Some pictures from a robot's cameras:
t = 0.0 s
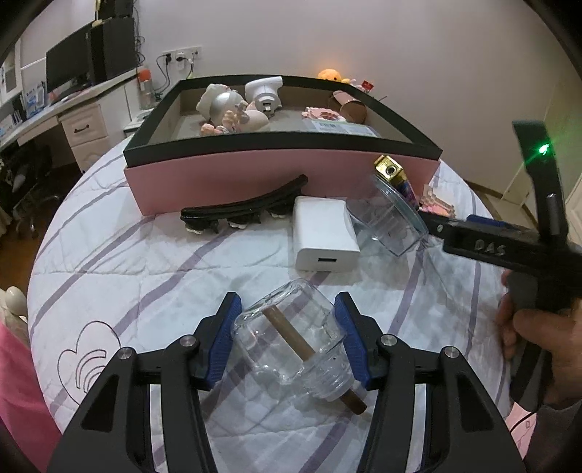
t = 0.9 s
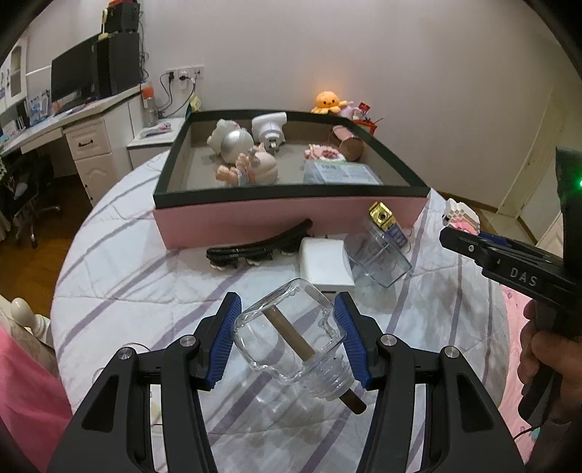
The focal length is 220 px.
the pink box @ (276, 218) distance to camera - 0.190 m
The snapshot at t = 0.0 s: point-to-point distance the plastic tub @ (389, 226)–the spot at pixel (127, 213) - 0.197 m
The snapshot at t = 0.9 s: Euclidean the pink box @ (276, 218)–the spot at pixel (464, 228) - 0.171 m
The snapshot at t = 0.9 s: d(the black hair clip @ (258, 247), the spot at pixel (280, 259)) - 0.024 m
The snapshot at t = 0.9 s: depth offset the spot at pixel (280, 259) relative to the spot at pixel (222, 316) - 0.104 m
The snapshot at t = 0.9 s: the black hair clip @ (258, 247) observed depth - 0.182 m
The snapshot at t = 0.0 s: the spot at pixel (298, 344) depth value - 0.100 m
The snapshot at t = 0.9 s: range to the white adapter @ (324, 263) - 0.173 m
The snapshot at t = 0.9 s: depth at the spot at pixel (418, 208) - 0.228 m
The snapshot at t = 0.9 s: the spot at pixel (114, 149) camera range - 0.800 m
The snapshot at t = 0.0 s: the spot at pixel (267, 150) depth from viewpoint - 0.142 m
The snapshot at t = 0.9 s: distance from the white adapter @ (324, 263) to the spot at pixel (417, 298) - 0.100 m
